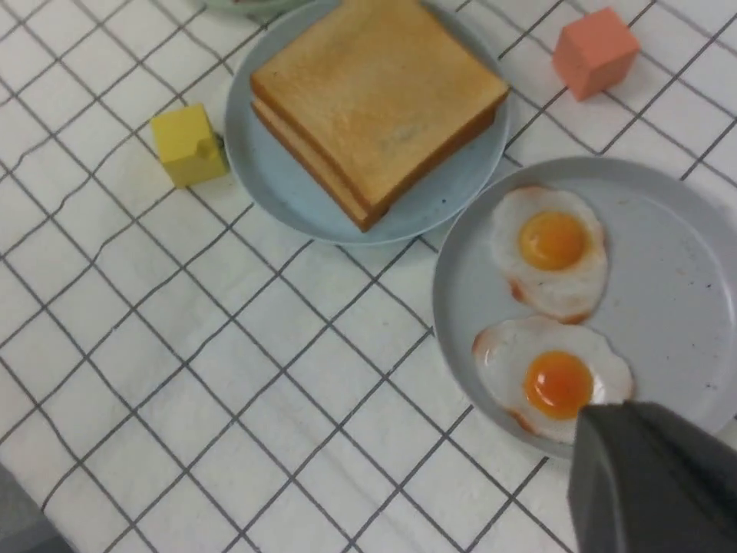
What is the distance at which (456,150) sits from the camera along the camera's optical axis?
1.536ft

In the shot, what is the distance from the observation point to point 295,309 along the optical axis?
1.433 ft

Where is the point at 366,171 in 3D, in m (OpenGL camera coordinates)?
(-0.001, 0.064, -0.423)

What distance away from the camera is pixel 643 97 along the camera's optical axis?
475mm

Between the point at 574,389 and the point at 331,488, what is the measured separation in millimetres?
150

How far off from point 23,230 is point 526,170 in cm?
33.5

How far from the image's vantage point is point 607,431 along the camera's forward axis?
100 millimetres

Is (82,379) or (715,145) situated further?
(715,145)

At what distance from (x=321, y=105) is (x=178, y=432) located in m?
0.218

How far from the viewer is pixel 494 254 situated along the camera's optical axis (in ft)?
1.432

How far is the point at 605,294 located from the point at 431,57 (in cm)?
18.1

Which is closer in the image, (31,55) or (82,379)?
(82,379)

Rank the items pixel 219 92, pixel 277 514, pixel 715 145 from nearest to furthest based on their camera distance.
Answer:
pixel 277 514 < pixel 715 145 < pixel 219 92

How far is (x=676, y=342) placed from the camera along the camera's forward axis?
1.357 feet

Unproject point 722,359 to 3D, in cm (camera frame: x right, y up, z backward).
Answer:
(20.3, -4.8, -40.8)

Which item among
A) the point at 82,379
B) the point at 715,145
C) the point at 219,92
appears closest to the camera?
the point at 82,379

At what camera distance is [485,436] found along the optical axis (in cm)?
40.2

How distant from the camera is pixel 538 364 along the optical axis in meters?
0.408

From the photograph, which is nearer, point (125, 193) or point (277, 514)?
point (277, 514)

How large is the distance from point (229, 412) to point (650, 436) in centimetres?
34.3

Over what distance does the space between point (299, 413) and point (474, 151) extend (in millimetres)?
206

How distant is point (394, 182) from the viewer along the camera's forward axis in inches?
16.54

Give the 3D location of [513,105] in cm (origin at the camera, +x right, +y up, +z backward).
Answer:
(9.7, 11.5, -47.7)
